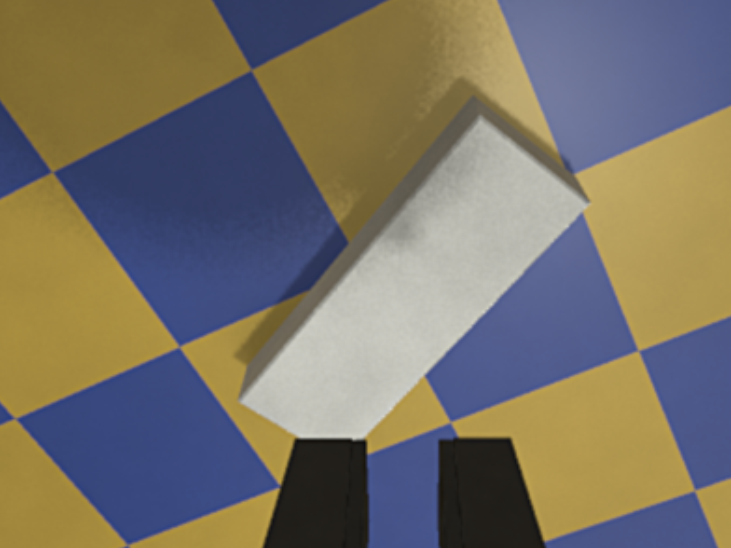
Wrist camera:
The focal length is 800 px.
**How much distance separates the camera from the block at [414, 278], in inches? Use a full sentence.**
The depth of the block at [414, 278] is 7.4 inches.

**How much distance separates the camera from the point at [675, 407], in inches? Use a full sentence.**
The depth of the point at [675, 407] is 8.9 inches.

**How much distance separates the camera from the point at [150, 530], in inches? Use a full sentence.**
The depth of the point at [150, 530] is 9.9 inches.

